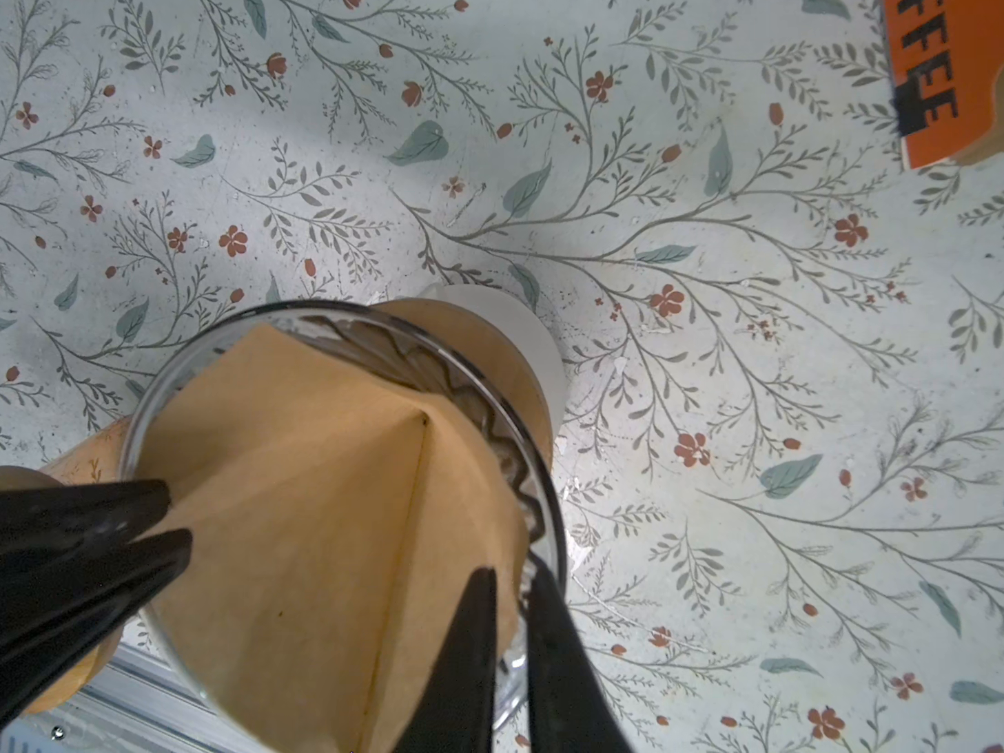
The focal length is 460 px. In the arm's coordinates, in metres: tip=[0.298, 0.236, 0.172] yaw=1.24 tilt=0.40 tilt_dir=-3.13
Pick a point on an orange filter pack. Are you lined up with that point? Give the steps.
Orange filter pack: pixel (991, 33)
Going straight down, the gripper lands at: (549, 404)
Offset right in the picture ≈ 0.161 m
Offset up in the picture ≈ 0.142 m
Picture right, in the arm's axes = (cos(yaw), sin(yaw)) = (cos(1.24), sin(1.24)) = (0.325, 0.946)
Picture up, in the arm's axes = (-sin(yaw), cos(yaw)) = (-0.946, 0.325)
Move = offset right × picture right + offset up × picture up = 0.161 × (0.325, 0.946) + 0.142 × (-0.946, 0.325) = (-0.082, 0.198) m
Target = tip + move = (0.298, 0.236) + (-0.082, 0.198) = (0.216, 0.434) m
Length of the move = √((-0.082)² + 0.198²) = 0.214 m
Lined up (within 0.02 m)? 0.214 ≥ 0.02, so no
